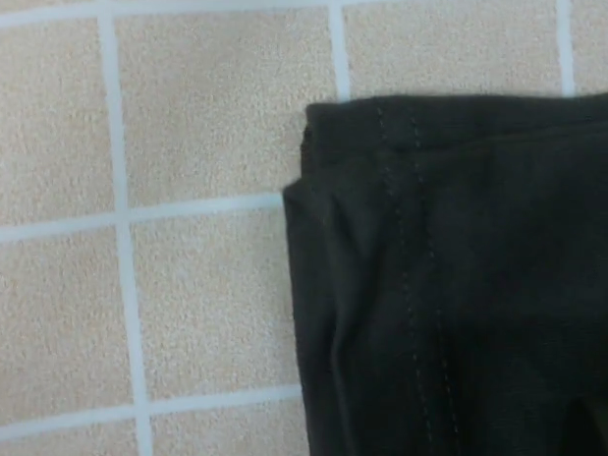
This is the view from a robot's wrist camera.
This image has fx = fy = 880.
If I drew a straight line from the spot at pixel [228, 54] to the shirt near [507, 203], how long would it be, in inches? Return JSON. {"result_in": 2.4}
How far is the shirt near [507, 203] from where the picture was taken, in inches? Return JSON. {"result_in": 6.7}
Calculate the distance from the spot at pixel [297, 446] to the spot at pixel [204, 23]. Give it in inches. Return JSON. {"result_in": 3.3}
